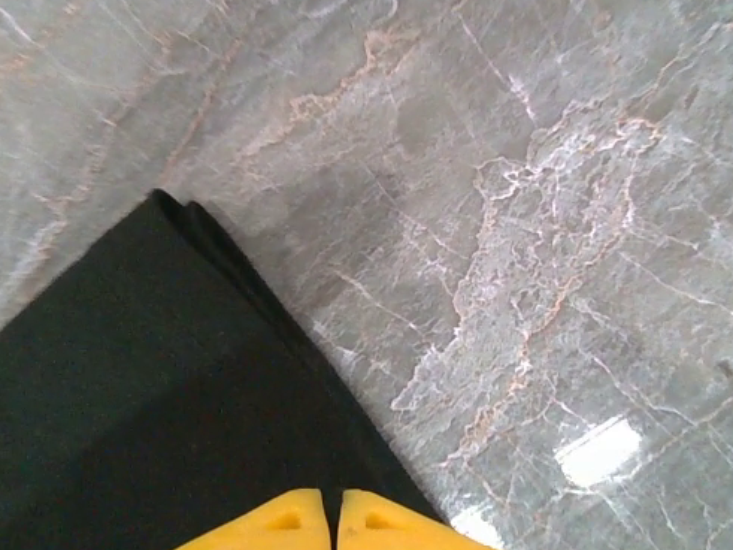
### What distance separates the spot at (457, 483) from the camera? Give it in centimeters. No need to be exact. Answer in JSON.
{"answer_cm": 16}

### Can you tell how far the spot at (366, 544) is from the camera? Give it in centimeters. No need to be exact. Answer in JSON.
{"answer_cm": 7}

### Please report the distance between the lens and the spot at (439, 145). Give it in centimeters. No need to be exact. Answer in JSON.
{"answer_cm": 15}

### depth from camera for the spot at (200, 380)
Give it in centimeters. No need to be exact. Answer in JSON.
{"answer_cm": 15}

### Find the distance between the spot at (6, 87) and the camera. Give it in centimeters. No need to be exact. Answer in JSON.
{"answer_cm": 14}

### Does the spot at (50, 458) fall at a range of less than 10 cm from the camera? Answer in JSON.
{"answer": false}

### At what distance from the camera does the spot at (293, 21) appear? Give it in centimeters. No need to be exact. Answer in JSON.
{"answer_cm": 14}

